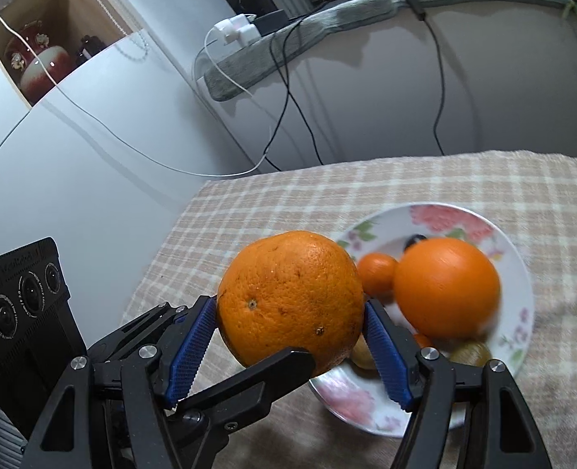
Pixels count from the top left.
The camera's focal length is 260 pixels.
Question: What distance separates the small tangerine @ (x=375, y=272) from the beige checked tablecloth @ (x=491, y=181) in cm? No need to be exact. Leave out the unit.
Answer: 17

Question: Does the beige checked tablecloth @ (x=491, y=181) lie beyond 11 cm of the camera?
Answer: Yep

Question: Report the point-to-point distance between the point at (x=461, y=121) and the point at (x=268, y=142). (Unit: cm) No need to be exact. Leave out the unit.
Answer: 42

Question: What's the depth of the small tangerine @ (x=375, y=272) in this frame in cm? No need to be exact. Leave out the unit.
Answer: 18

